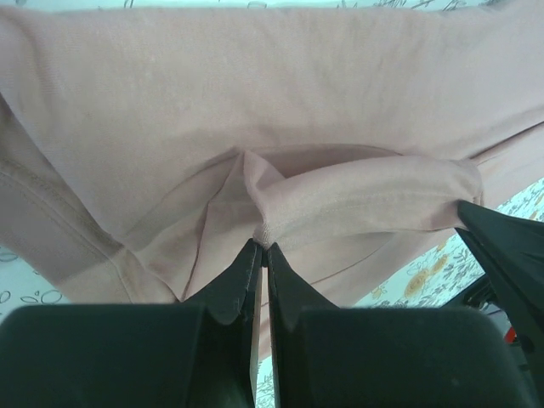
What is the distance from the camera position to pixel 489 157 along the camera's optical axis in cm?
33.4

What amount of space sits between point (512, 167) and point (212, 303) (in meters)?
0.43

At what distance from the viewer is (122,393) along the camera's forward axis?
0.095ft

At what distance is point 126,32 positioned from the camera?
121 mm

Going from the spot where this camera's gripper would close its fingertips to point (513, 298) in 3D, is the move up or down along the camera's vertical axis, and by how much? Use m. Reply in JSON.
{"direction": "down", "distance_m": 0.032}

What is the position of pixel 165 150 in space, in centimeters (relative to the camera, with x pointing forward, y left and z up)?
(15.0, 4.5, 2.6)

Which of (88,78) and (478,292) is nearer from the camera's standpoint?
(88,78)

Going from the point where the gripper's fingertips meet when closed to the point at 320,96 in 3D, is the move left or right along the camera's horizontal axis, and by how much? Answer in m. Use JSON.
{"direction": "right", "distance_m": 0.031}

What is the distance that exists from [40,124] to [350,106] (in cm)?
15.8

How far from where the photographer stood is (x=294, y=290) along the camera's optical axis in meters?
0.09

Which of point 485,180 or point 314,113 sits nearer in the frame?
point 314,113

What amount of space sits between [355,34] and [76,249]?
0.18m

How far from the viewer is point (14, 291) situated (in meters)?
0.14

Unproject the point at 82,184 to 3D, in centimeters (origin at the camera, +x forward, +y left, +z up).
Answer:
(13.8, 7.6, 0.9)

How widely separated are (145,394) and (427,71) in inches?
9.96

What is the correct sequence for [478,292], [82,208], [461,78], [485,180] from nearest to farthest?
[82,208]
[461,78]
[485,180]
[478,292]

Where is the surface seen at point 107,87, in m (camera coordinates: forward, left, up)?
(0.126, 0.060, 0.045)

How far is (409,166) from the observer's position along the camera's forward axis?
0.643 feet

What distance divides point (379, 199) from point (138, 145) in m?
0.14

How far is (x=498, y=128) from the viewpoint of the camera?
0.32 meters

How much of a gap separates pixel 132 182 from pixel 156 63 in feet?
0.17

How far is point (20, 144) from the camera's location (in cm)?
12.0

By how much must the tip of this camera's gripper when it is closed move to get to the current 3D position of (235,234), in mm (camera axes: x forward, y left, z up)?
(44, 16, 2)

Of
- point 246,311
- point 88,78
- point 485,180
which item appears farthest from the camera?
point 485,180

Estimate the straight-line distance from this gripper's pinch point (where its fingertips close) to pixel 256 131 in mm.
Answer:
61

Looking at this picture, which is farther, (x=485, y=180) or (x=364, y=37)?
(x=485, y=180)

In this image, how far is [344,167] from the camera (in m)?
0.18
